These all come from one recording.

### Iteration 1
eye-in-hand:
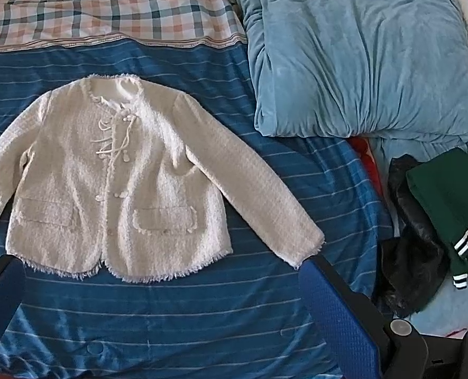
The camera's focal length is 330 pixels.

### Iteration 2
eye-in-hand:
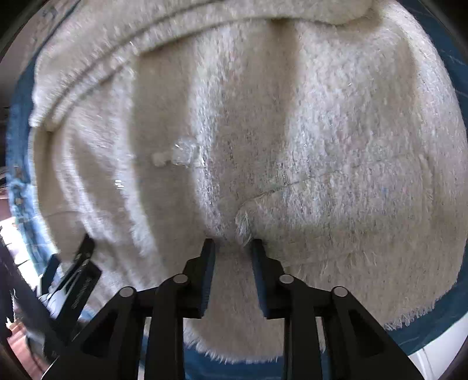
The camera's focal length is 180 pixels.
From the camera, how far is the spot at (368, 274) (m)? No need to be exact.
0.10 m

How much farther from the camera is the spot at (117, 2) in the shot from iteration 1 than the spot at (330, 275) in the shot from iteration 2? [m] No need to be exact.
0.86 m

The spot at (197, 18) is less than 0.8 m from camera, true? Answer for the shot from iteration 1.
nope

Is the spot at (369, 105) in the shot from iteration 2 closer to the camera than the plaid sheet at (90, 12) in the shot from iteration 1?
yep

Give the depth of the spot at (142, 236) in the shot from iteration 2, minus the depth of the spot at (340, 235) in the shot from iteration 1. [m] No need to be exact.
-0.73 m

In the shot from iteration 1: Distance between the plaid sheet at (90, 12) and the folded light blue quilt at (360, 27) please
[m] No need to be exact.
0.93 m

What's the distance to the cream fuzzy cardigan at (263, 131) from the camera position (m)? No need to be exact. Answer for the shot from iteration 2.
0.09 m

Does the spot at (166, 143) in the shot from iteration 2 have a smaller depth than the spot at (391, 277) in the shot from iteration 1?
yep

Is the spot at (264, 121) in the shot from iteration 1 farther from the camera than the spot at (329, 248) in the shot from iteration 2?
yep

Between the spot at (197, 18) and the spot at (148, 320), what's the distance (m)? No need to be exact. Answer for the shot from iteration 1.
0.93 m

